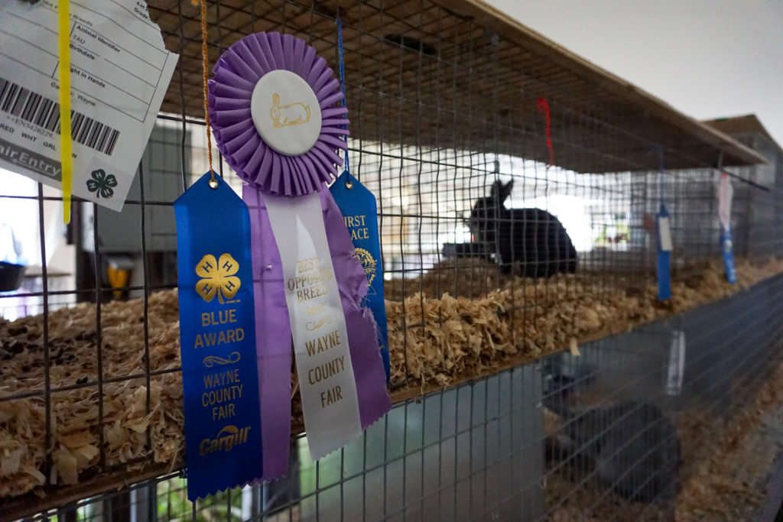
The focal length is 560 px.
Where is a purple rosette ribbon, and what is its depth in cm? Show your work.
Location: (297, 242)
Edge pixels: (265, 33), (328, 452)
Apparent size = √((328 − 265)² + (452 − 33)²) = 424 px
True size ≈ 27.9 cm
Depth = focal length × true size ÷ apparent size = 560 × 27.9 ÷ 424 = 36.8 cm
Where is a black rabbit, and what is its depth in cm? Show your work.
Location: (620, 443)
Edge pixels: (547, 396), (678, 482)
Apparent size = √((678 − 547)² + (482 − 396)²) = 157 px
True size ≈ 27.5 cm
Depth = focal length × true size ÷ apparent size = 560 × 27.5 ÷ 157 = 98.1 cm
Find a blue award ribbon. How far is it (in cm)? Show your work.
Location: (216, 339)
Edge pixels: (206, 173), (223, 487)
Apparent size = √((223 − 206)² + (487 − 173)²) = 314 px
True size ≈ 18.7 cm
Depth = focal length × true size ÷ apparent size = 560 × 18.7 ÷ 314 = 33.4 cm
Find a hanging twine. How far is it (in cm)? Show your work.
Location: (342, 87)
Edge pixels: (339, 18), (349, 187)
Apparent size = √((349 − 339)² + (187 − 18)²) = 169 px
True size ≈ 12.4 cm
Depth = focal length × true size ÷ apparent size = 560 × 12.4 ÷ 169 = 41.1 cm
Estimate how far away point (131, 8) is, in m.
0.309
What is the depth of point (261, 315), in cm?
35.2
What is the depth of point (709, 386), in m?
1.295
